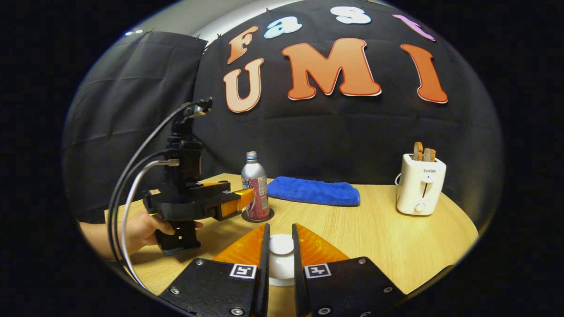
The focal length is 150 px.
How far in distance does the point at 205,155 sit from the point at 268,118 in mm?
709

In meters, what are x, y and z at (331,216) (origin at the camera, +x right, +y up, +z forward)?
(0.151, -0.200, 0.407)

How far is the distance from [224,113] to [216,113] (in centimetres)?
9.5

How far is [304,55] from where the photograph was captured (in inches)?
21.99

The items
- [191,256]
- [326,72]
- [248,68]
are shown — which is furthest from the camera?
[248,68]

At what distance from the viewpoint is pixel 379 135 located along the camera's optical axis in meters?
0.518

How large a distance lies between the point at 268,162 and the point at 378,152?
1.848ft

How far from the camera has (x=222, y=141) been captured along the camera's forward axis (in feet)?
3.201

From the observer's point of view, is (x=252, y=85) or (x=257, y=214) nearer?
(x=257, y=214)

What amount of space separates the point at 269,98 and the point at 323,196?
0.592m

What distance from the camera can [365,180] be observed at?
1.988ft

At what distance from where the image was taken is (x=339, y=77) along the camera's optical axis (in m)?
0.521

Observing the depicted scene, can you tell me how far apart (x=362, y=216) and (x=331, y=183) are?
0.270m

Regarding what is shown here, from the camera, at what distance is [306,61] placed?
566mm

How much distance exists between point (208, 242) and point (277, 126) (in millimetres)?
641

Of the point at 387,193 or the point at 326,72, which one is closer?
the point at 387,193

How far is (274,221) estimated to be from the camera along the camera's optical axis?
402mm

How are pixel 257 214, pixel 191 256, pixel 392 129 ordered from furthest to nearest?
pixel 392 129, pixel 257 214, pixel 191 256

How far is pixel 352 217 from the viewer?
384 millimetres

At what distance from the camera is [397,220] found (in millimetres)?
304

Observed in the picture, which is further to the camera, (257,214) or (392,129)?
(392,129)

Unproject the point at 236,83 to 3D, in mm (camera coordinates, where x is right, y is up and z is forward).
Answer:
(-288, 544, 818)

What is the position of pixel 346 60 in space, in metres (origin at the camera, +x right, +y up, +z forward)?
(0.282, 0.483, 0.476)
